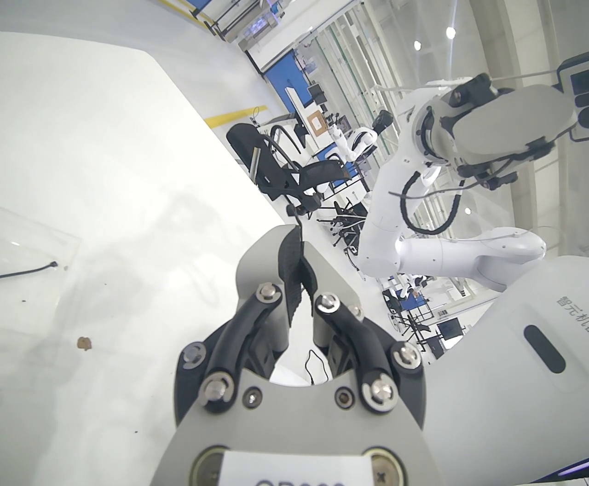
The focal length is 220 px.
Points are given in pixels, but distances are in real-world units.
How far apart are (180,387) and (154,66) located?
700 mm

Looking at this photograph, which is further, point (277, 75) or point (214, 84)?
point (277, 75)

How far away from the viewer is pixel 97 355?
195 millimetres

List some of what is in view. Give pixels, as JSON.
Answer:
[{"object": "black strand", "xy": [24, 272]}, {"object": "zip tie", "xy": [300, 224]}, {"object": "clear plastic sheet", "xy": [42, 239]}]

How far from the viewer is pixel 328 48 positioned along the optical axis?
4564 millimetres

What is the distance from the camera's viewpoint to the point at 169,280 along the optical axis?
296mm

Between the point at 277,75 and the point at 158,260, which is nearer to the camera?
the point at 158,260

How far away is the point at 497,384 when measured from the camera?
0.288 m

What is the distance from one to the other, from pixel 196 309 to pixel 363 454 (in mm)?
314

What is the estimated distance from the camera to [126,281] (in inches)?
9.78

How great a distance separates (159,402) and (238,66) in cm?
481.5

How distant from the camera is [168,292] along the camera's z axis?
0.938 feet

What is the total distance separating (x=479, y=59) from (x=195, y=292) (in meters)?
5.520

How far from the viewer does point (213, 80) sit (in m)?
2.557

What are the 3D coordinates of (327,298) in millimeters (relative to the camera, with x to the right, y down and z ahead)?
(11, 23, 90)

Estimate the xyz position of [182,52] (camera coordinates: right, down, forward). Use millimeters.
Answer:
(-1220, -1975, 2148)

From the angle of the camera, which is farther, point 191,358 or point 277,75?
point 277,75

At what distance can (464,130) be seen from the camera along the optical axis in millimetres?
128
